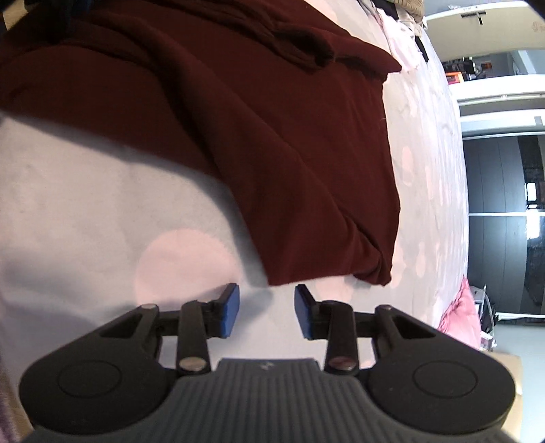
The segment joining point (142, 150) and the bed located at (85, 191) has a length of 4 centimeters.
Of point (85, 279) and point (312, 211), the one sitting further away is point (312, 211).
From the viewpoint of this photo, the bed located at (85, 191) is 10 centimeters away.
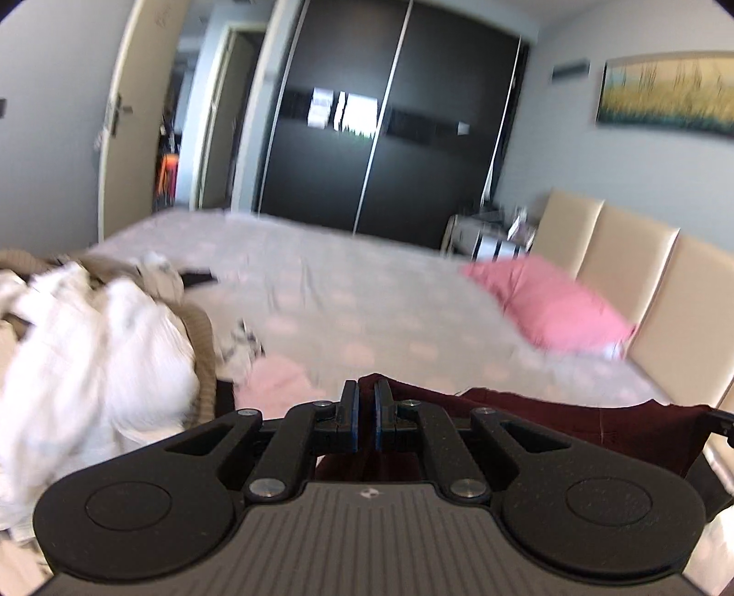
The segment joining the dark sliding-door wardrobe located at (390, 129) and the open door located at (133, 115) has a length of 178 centimeters.
Of the bed located at (367, 294) and the dark sliding-door wardrobe located at (390, 129), the one sitting further away is the dark sliding-door wardrobe.
From the viewpoint of this photo, the open door located at (133, 115) is 153 centimeters away.
